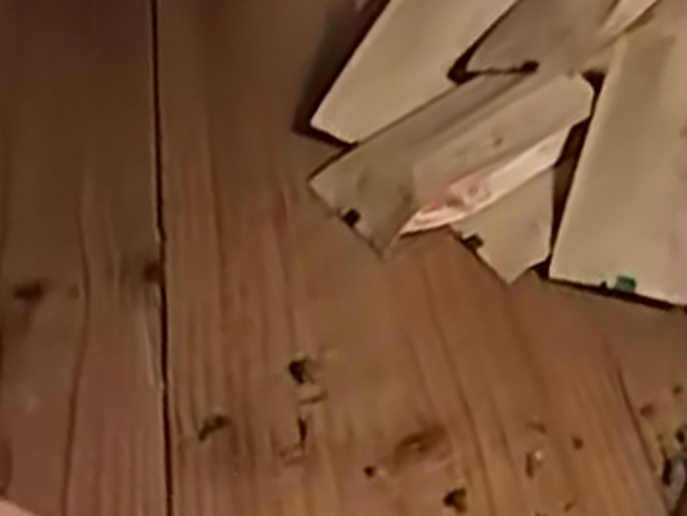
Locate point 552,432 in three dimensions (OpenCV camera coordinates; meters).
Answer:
(0.067, 0.056, 0.441)

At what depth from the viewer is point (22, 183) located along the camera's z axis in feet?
1.77

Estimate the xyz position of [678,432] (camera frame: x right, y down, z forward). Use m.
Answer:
(0.108, 0.056, 0.447)

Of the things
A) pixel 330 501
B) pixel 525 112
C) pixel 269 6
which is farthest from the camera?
pixel 269 6

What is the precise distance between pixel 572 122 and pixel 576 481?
0.16 metres

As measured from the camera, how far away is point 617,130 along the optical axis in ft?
1.73

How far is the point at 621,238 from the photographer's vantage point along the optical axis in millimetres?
502

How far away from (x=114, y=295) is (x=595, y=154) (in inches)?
7.34

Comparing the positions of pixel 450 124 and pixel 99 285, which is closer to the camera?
pixel 99 285

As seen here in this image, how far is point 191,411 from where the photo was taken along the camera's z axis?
44.2 centimetres

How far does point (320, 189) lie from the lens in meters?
0.53

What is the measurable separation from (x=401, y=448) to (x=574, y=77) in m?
0.18

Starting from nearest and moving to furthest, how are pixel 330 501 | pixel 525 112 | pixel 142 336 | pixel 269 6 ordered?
pixel 330 501 < pixel 142 336 < pixel 525 112 < pixel 269 6

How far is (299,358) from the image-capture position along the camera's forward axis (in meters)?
0.46

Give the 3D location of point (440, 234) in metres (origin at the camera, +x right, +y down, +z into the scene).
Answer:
(0.036, -0.009, 0.512)

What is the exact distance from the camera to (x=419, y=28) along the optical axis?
0.58m

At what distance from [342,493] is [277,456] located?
0.93 inches

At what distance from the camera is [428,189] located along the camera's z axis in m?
0.52

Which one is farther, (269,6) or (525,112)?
(269,6)

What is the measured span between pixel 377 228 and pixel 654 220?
0.10 metres

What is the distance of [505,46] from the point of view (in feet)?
1.84

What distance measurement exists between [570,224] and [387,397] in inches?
4.26
